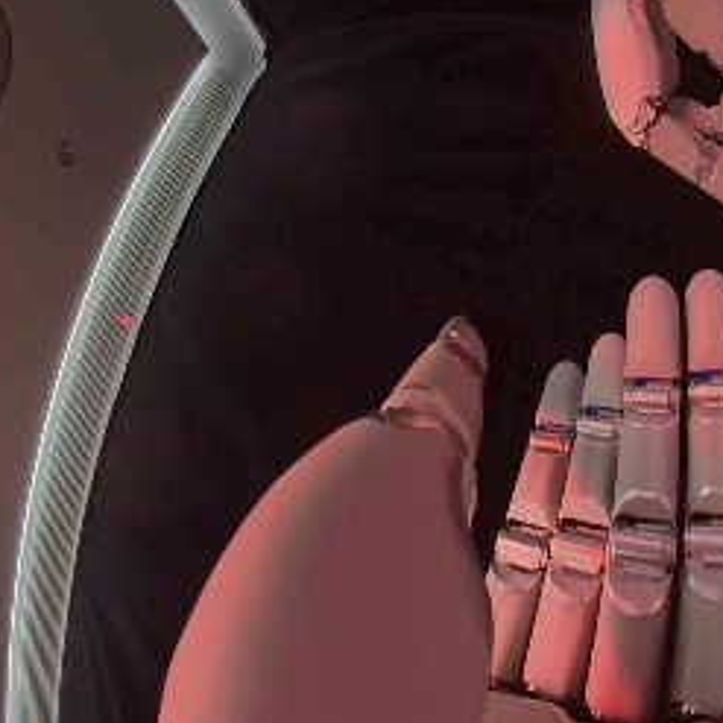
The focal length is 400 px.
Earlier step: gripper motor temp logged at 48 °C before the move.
Say the depth of the spot at pixel (177,458). [mm] Use a full sentence. From the look of it, the spot at pixel (177,458) is 890mm from the camera.
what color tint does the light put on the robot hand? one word Reddish
Looking at this photo, what's the depth of the point at pixel (364,220), in mm? Use a full sentence. The z-distance from the camera to the point at pixel (364,220) is 833mm.
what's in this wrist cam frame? Jointed robot hands over a dark black surface, with a pale ribbed curved strip along the left side.
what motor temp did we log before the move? The gripper motor temp was logged at 48 °C.
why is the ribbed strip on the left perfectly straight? It isn't, it's curved.
depth from camera for the spot at pixel (481,77)
[mm] Use a full sentence. The spot at pixel (481,77) is at a depth of 838mm.
